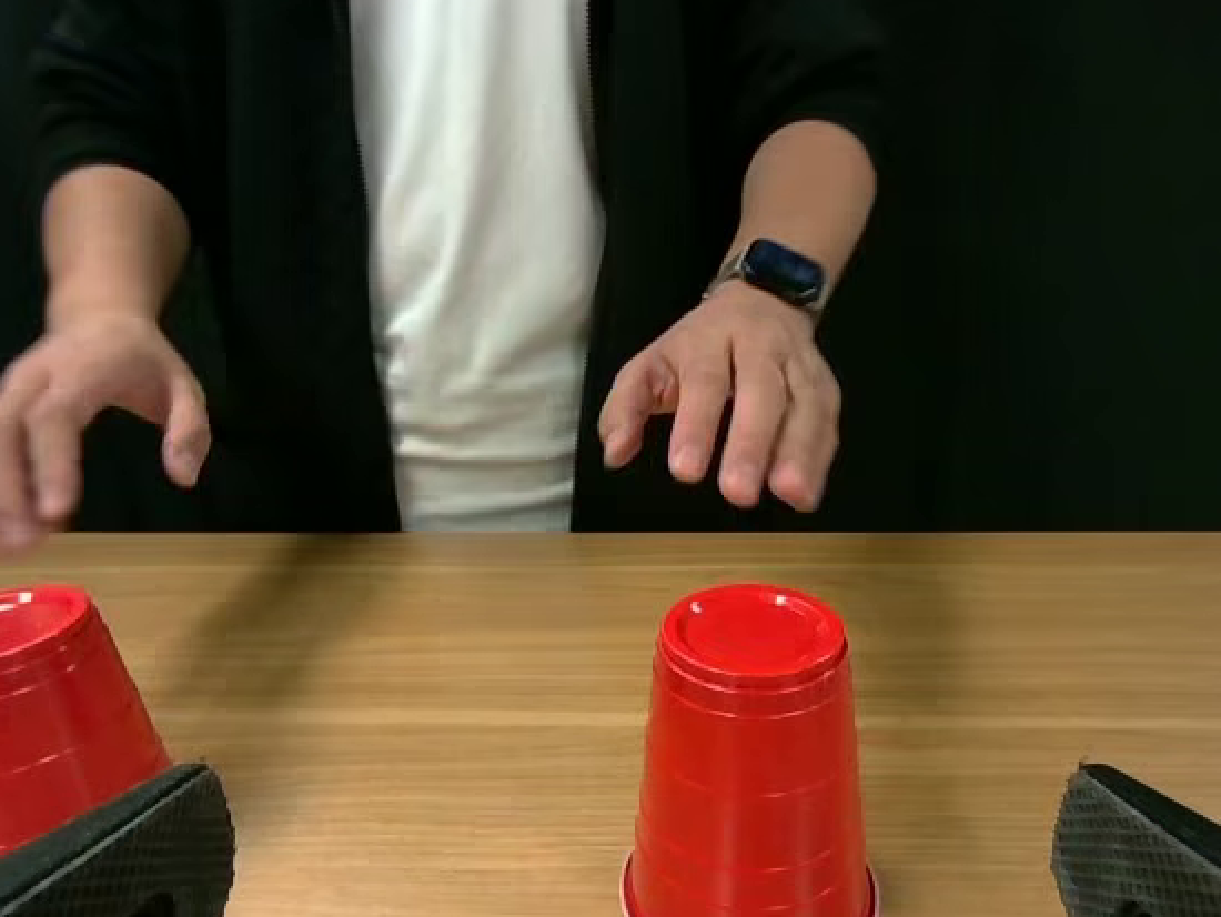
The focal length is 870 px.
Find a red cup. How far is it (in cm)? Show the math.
Pixel: (749, 884)
Opposite edges: (639, 803), (858, 777)
Size in pixels = √((858 - 639)² + (803 - 777)²) = 221 px
True size ≈ 7.4 cm
Distance = focal length × true size / size in pixels = 870 × 7.4 / 221 = 29.1 cm
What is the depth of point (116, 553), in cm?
64.9
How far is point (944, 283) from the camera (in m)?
0.740
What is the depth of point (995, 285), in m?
0.740
